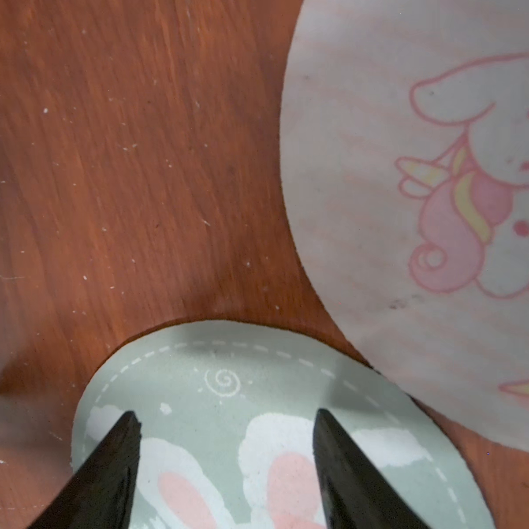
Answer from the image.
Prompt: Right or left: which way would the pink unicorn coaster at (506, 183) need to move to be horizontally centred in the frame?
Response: left

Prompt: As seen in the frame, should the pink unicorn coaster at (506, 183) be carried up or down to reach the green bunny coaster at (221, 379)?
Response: down

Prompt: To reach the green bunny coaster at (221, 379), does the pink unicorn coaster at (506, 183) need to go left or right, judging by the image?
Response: left

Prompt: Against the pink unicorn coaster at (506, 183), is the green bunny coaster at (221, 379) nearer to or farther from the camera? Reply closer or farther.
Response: farther

